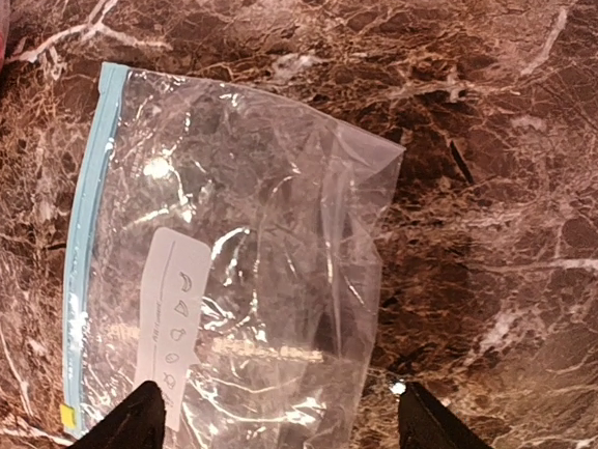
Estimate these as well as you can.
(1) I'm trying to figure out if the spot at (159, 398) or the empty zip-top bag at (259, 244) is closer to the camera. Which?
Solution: The spot at (159, 398).
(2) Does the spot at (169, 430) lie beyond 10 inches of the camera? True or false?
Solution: False.
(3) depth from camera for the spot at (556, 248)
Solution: 4.3 inches.
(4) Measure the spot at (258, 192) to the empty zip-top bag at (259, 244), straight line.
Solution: 0.7 inches.
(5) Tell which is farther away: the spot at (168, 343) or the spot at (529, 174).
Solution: The spot at (168, 343).
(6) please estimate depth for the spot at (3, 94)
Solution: 5.5 inches.
